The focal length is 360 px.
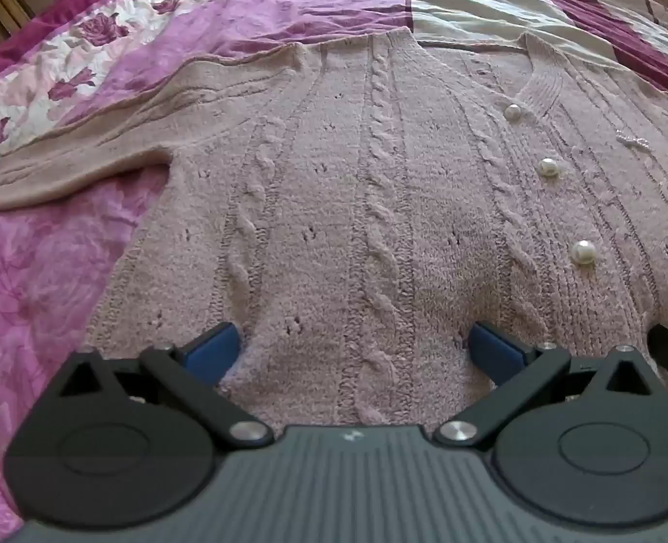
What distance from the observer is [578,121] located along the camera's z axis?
0.757ft

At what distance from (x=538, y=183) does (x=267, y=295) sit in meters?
0.174

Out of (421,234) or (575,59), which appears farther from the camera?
(575,59)

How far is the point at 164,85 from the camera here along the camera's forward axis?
300mm

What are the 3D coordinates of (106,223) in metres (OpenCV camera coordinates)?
(-0.152, -0.028, 0.202)

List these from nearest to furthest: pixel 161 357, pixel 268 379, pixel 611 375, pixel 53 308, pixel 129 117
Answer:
1. pixel 611 375
2. pixel 161 357
3. pixel 268 379
4. pixel 53 308
5. pixel 129 117

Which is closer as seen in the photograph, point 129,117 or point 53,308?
point 53,308

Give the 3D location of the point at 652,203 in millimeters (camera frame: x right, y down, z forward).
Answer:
(218, -41, 170)

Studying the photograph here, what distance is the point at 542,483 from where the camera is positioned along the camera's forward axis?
1.73 inches

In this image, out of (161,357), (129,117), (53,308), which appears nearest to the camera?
(161,357)

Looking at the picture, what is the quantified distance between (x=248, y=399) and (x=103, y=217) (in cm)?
16.6

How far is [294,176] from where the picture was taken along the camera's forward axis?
0.210 m

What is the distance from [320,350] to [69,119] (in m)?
0.404

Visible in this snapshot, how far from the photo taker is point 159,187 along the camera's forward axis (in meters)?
0.215

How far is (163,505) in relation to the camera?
0.140 feet

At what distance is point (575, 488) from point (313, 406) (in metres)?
0.104

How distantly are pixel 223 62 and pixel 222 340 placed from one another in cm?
30.9

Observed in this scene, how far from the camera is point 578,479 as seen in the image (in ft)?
0.138

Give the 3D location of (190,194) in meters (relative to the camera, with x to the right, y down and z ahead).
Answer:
(-0.090, -0.046, 0.207)

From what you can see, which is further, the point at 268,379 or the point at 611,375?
the point at 268,379

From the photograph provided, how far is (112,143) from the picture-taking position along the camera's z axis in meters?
0.265

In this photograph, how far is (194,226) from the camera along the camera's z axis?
0.191 metres

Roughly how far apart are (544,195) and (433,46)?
246mm
